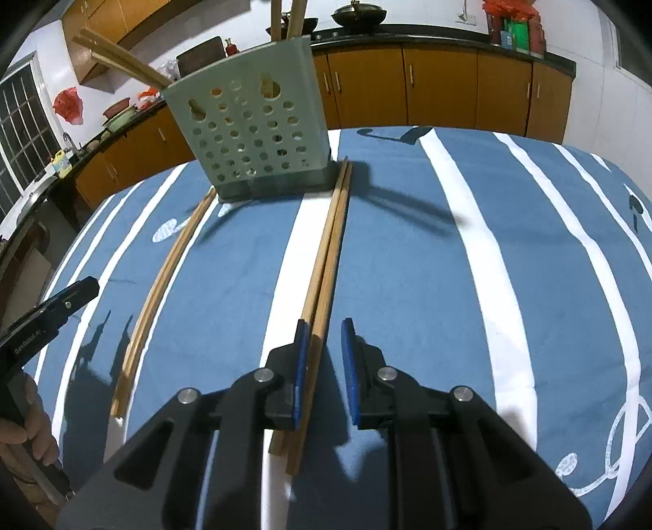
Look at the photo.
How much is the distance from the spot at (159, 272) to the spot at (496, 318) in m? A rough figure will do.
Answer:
~0.28 m
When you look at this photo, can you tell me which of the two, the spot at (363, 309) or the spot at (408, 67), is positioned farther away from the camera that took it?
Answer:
It would be the spot at (408, 67).
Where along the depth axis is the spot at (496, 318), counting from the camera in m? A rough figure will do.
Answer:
It's about 0.12 m away.
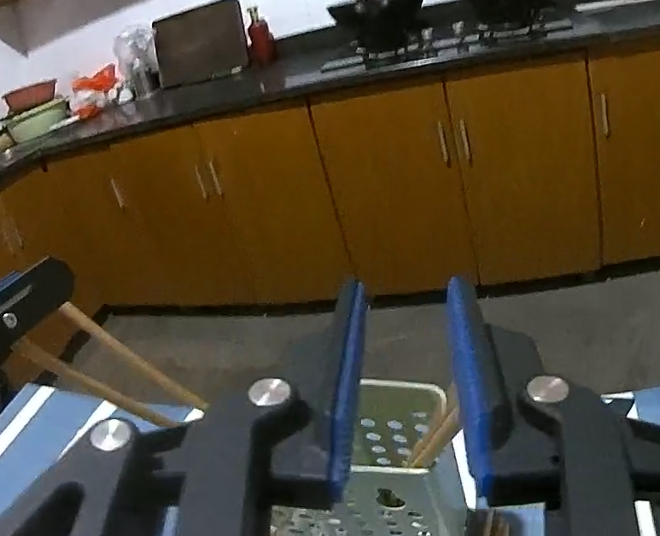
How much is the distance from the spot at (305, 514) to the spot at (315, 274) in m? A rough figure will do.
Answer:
~1.39 m
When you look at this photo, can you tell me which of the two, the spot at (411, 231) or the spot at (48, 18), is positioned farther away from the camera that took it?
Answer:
It would be the spot at (48, 18).
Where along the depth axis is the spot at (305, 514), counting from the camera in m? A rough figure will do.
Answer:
It's about 0.30 m away.
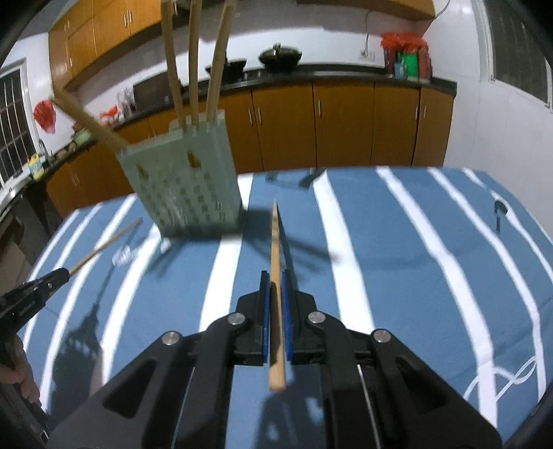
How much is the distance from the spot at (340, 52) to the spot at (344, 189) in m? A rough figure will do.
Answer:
~1.77 m
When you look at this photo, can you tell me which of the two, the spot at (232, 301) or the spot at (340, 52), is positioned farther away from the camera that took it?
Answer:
It would be the spot at (340, 52).
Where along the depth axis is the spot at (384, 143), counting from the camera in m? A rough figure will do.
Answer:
It's about 1.31 m away.
